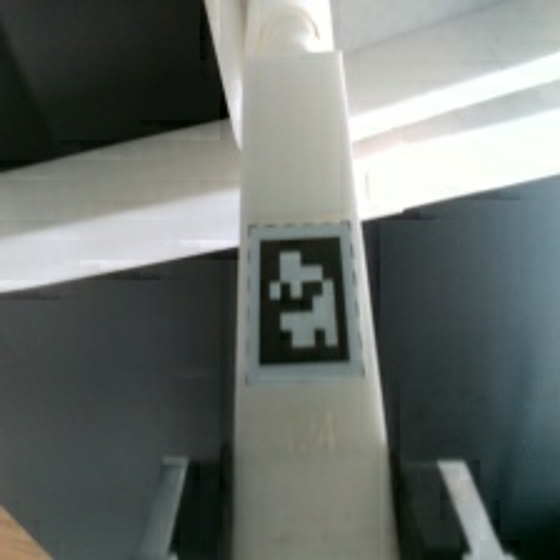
Q1. Tell me the distance from the viewpoint to point (363, 113). A rough figure will do.
A1. approx. 16 cm

Q2. Give me the range from the camera to point (91, 241). A rough figure will do.
A2. approx. 18 cm

Q3. Give me the depth of point (93, 313). A rough figure will do.
A3. approx. 26 cm

